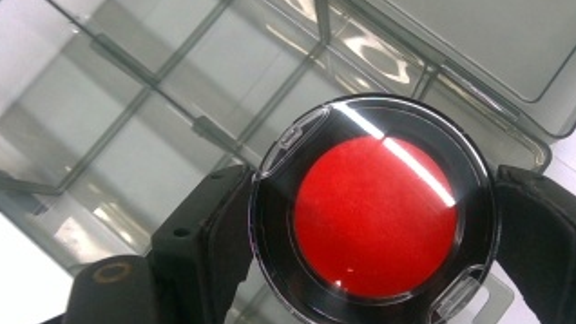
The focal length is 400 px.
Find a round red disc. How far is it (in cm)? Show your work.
Pixel: (375, 210)
Opposite edges: (294, 218), (455, 218)
Size in the image = 455 − 294 = 161 px
Actual size ≈ 3.5 cm
Depth = focal length × actual size ÷ size in the image = 400 × 3.5 ÷ 161 = 8.7 cm
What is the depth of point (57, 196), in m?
0.168
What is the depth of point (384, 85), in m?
0.171
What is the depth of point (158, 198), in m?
0.168
